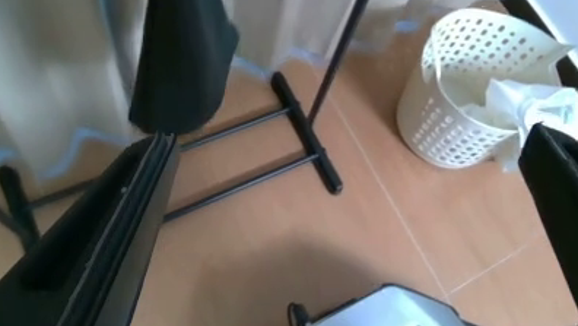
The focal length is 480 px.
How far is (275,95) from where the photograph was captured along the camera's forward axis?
4.836 ft

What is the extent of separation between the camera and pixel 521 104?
116.8cm

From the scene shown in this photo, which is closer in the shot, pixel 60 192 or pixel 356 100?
pixel 60 192

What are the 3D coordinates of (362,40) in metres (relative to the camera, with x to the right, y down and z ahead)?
(0.246, -0.406, 1.561)

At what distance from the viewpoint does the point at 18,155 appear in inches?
47.45

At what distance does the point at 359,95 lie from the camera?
1.526m

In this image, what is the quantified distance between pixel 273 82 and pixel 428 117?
19.08 inches

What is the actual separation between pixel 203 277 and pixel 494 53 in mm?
1068

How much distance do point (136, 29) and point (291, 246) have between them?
661 mm

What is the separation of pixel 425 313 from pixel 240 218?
543 millimetres

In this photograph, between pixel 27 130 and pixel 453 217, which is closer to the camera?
pixel 27 130

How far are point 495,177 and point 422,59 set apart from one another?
1.671ft

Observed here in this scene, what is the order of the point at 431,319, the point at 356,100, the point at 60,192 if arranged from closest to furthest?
1. the point at 431,319
2. the point at 60,192
3. the point at 356,100

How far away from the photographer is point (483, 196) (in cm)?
144.0

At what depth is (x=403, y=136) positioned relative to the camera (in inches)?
57.19

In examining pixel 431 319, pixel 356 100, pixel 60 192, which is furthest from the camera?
pixel 356 100

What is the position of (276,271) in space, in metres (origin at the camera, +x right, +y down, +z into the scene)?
(-0.030, 0.284, 1.254)

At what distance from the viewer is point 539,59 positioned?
132.7 cm

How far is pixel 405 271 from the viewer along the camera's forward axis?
130.6 centimetres

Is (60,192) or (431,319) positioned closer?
(431,319)

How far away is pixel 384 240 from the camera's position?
1.332 m

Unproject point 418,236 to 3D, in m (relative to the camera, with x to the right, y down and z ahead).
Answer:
(0.375, 0.211, 1.355)

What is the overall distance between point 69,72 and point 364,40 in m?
0.906
